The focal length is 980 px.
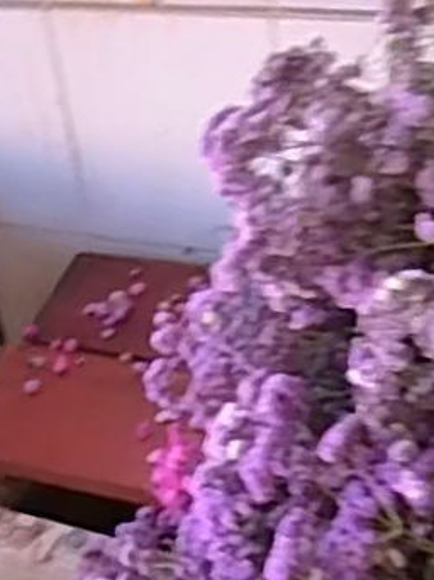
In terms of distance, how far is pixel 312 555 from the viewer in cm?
56.0

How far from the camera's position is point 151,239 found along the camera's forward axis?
909mm

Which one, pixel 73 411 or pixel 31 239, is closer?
pixel 73 411

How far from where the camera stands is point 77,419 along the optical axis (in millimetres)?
832

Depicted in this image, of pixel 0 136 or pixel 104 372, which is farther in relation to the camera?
pixel 0 136

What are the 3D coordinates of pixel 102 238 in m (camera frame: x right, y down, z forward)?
(-0.110, -0.050, 0.943)

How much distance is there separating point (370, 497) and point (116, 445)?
345mm

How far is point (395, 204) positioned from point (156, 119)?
1.037ft

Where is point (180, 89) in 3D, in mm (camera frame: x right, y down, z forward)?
(-31, -170, 819)

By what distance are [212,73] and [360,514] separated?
403 millimetres

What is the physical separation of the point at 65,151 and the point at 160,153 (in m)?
0.104

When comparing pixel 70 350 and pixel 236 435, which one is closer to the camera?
pixel 236 435

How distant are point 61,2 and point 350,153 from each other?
0.345 metres

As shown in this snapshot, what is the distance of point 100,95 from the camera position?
86.0cm

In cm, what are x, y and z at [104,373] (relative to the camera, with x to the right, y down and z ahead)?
(-9.5, 7.0, 83.8)

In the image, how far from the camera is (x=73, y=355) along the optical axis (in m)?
0.833

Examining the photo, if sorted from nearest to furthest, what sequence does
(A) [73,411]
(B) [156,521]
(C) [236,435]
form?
(C) [236,435] → (B) [156,521] → (A) [73,411]

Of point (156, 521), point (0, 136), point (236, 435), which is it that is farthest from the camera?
point (0, 136)

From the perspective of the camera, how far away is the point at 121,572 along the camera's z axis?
0.617m

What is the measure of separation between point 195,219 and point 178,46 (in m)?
0.158

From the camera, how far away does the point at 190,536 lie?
581 millimetres

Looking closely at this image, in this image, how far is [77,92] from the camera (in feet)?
2.863

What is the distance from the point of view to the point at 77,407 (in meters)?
0.830
